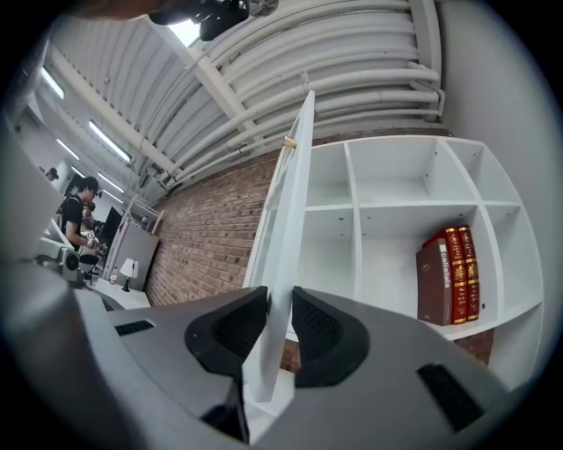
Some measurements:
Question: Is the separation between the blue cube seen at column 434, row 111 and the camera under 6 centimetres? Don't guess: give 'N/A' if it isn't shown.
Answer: N/A

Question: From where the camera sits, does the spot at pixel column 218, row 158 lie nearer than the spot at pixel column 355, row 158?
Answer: No.

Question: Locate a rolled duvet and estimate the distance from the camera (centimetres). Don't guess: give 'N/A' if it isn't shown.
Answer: N/A

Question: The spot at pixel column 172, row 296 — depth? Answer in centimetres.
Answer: ~96.8 centimetres.

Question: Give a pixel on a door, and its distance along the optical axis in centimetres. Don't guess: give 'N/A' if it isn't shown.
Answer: column 286, row 264, 11.8 centimetres

